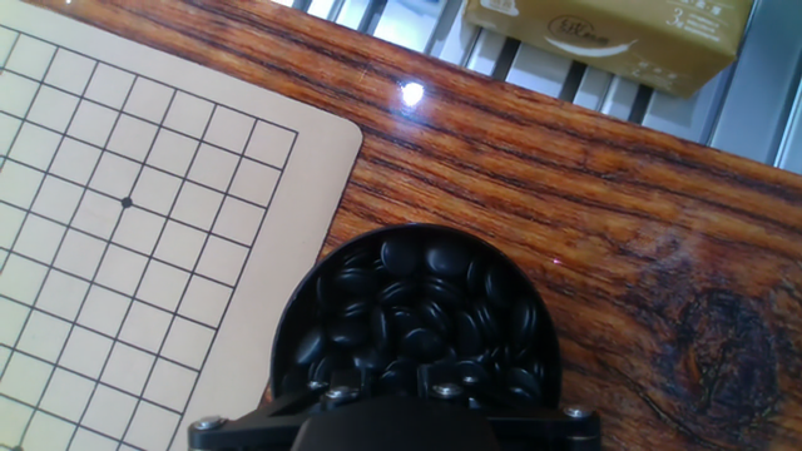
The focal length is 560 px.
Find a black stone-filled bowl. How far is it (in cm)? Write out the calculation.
Location: (416, 298)
Endpoints: (286, 307), (549, 318)
Size in pixels = √((549 − 286)² + (318 − 307)²) = 263 px
True size ≈ 11.8 cm
Depth = focal length × true size ÷ size in pixels = 560 × 11.8 ÷ 263 = 25.1 cm
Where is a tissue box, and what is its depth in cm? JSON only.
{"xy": [664, 43], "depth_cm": 27.6}
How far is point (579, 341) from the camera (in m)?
0.298
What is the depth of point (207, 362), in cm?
29.3
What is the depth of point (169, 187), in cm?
30.6
